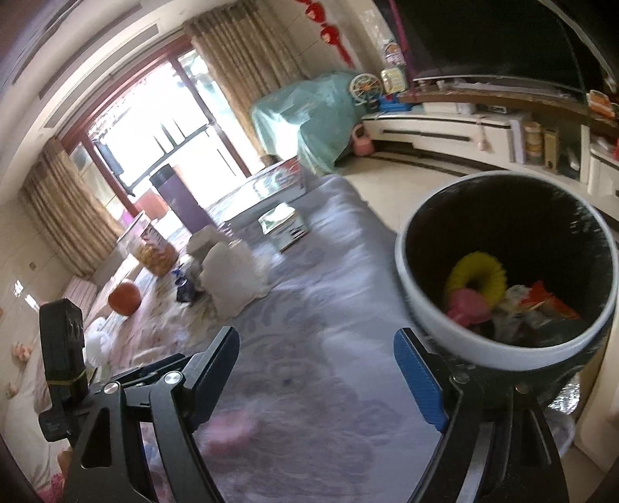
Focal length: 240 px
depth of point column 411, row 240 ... 18.5cm.
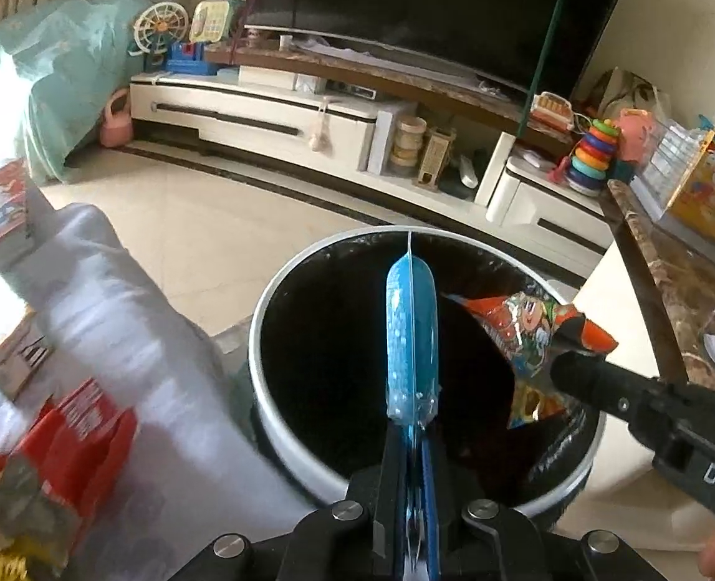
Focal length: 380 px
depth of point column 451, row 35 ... 96.4cm.
